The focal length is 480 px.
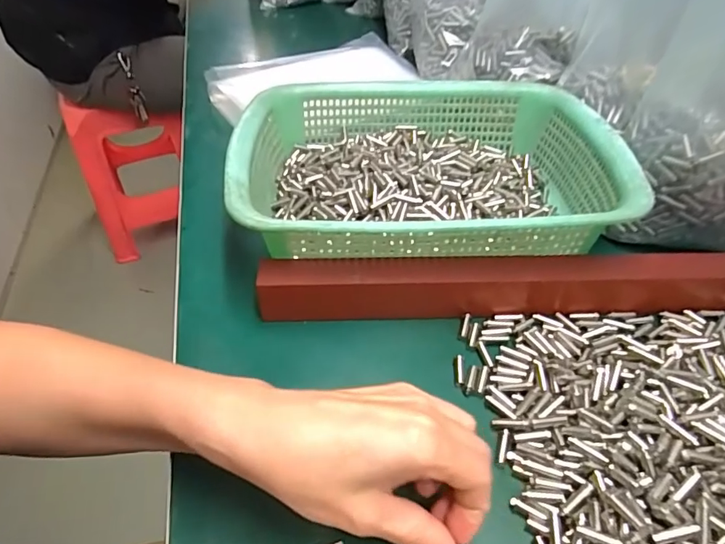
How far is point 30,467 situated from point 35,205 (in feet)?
4.517

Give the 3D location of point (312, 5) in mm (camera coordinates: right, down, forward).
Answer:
(-91, -484, 877)

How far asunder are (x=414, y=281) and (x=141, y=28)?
1058 mm

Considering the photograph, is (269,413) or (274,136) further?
(274,136)

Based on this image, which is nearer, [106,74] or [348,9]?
[348,9]

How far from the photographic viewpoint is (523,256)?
1.129 ft

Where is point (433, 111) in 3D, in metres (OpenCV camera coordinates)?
(0.070, -0.157, 0.473)

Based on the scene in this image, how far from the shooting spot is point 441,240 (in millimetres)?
328

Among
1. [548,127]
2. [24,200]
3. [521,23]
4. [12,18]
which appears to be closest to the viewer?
[548,127]

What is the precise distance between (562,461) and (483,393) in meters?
0.059

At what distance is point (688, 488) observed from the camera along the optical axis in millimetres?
240

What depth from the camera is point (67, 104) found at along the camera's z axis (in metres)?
1.195

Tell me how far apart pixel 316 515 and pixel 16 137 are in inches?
72.30

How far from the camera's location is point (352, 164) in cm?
41.6

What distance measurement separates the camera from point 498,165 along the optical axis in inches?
17.93

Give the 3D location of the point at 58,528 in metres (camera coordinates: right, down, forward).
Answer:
(-0.399, 0.337, 0.634)

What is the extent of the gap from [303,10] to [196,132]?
47.8cm

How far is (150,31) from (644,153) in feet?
3.600

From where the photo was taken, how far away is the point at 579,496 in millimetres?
248

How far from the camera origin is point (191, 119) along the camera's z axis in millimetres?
551

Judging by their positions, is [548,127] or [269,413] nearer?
[269,413]

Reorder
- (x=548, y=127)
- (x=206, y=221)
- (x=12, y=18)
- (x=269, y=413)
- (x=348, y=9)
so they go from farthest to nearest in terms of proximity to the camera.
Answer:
1. (x=12, y=18)
2. (x=348, y=9)
3. (x=548, y=127)
4. (x=206, y=221)
5. (x=269, y=413)

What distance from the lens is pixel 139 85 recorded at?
1169mm
